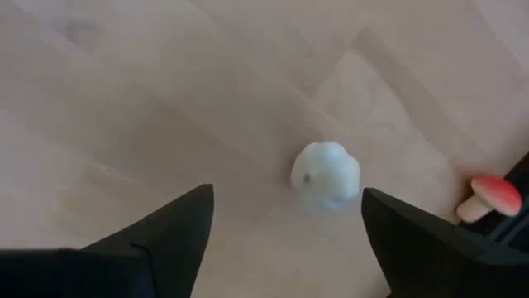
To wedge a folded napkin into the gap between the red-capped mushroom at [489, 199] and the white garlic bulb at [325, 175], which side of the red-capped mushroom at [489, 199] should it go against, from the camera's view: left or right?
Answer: left
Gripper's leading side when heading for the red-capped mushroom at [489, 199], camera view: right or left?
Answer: right
